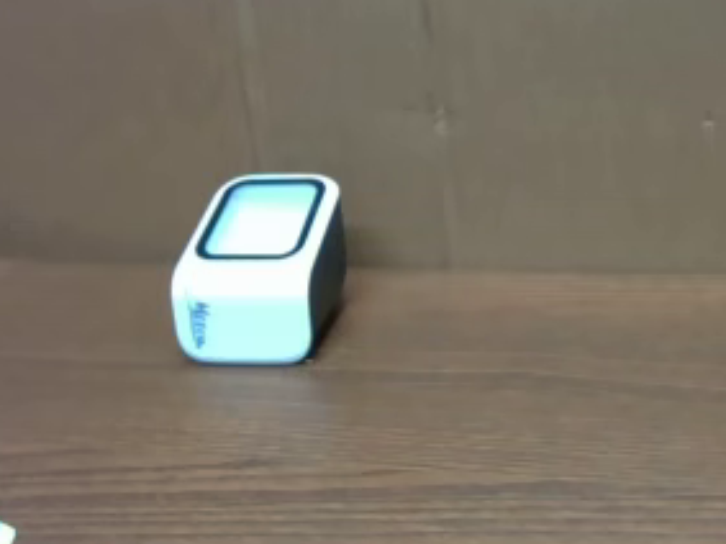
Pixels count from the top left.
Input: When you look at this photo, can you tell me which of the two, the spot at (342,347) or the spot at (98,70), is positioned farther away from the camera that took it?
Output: spot at (98,70)
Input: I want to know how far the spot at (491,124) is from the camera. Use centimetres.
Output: 60.4
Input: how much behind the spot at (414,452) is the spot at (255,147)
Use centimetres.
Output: 24.2
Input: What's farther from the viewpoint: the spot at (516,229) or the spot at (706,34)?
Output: spot at (516,229)
